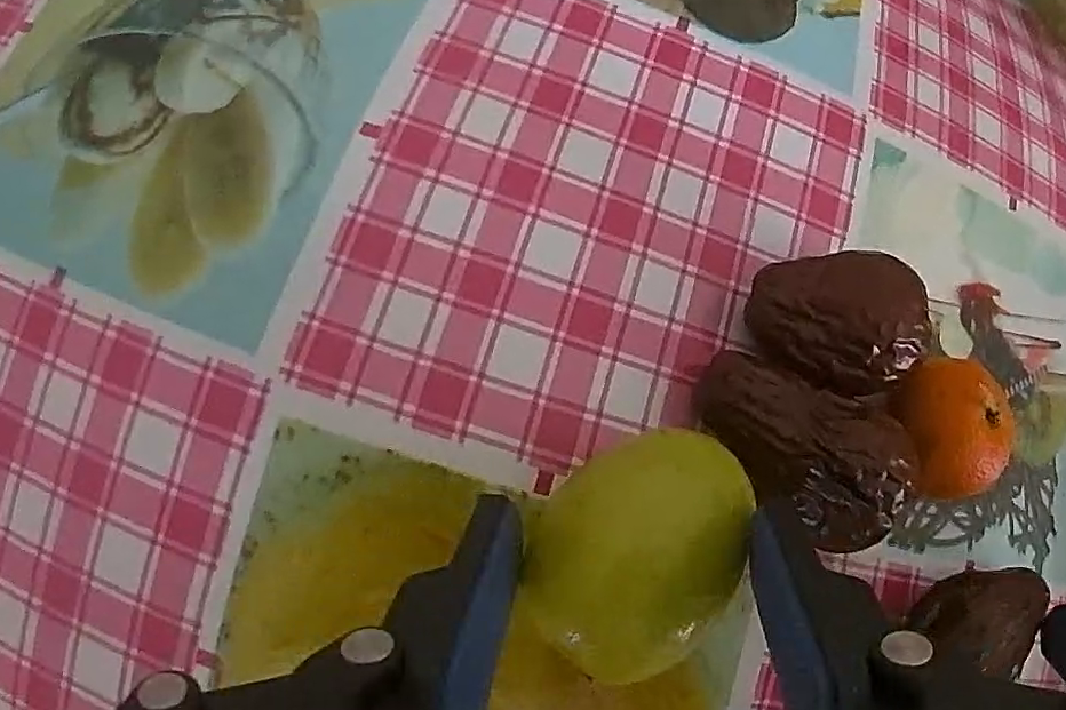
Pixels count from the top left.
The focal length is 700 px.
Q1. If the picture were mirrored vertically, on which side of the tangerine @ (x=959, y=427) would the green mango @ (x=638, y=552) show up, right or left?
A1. left

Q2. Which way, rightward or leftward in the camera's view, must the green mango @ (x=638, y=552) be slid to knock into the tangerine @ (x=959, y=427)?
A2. rightward

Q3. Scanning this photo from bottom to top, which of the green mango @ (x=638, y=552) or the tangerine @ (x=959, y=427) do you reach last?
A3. the tangerine

